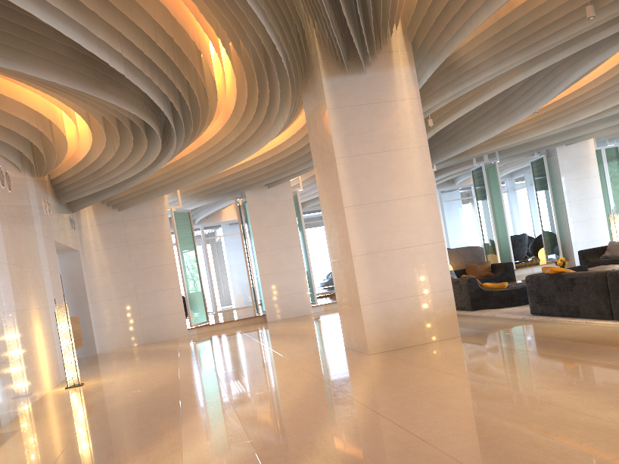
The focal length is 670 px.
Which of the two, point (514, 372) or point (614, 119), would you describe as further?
point (614, 119)

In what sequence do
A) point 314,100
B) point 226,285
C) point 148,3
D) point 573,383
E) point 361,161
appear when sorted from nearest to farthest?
1. point 573,383
2. point 148,3
3. point 361,161
4. point 314,100
5. point 226,285

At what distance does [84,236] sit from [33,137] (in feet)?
24.0

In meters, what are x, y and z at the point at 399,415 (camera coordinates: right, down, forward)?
(0.66, 1.36, 4.90)

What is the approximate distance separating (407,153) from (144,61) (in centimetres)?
338

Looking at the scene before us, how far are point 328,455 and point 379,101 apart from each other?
550cm

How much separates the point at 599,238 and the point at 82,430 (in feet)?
56.6

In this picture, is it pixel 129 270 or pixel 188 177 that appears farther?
pixel 129 270

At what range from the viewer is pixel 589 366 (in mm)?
5497

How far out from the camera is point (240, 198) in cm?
1832

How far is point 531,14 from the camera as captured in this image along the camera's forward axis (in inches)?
335

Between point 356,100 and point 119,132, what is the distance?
5.28 meters

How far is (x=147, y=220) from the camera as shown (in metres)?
17.6

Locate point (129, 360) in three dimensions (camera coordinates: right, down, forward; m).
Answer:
(-3.63, 2.58, 13.36)

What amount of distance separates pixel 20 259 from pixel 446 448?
800 centimetres

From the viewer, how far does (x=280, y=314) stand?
700 inches

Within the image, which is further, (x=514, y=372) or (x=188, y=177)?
(x=188, y=177)

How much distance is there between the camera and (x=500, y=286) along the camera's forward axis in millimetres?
11384

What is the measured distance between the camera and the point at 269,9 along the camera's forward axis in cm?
657

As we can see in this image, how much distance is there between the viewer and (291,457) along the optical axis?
13.9ft

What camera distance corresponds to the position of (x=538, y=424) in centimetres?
406

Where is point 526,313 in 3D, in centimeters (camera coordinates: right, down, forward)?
(319, 120, 983)

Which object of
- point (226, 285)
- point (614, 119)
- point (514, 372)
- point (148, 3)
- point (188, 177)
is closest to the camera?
point (514, 372)
